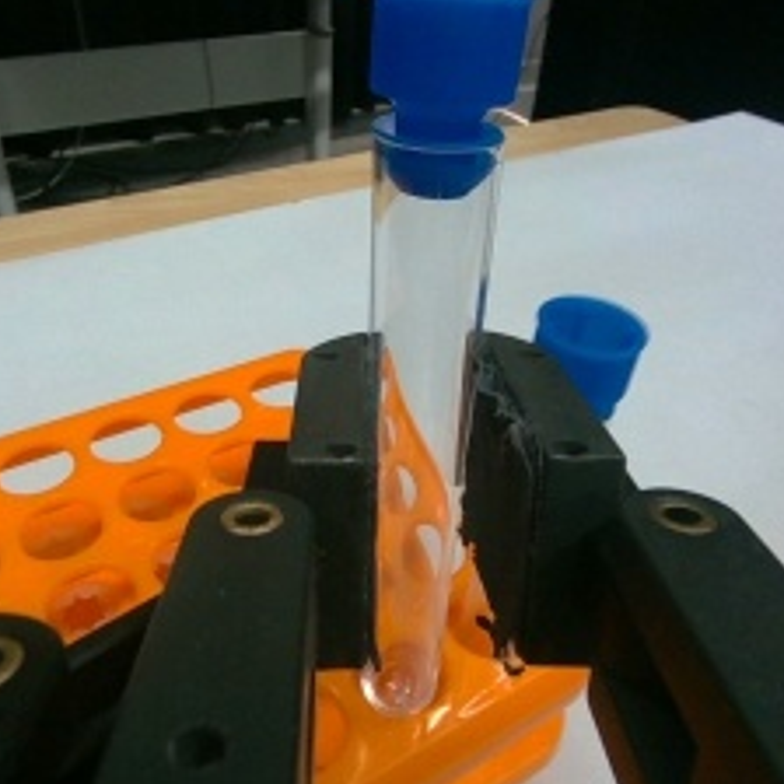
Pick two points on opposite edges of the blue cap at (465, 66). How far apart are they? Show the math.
Physical size ≈ 1.2 cm
Edges: (372, 66), (519, 66)
Size in pixels = 519 − 372 = 147 px
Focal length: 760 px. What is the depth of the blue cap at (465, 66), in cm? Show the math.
Distance from the camera = focal length × physical size ÷ size in pixels = 760 × 1.2 ÷ 147 = 6.2 cm
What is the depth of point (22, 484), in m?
0.198
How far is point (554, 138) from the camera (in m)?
0.596
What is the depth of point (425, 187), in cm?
6.8
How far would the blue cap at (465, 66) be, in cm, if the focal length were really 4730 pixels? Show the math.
Distance from the camera = focal length × physical size ÷ size in pixels = 4730 × 1.2 ÷ 147 = 38.6 cm
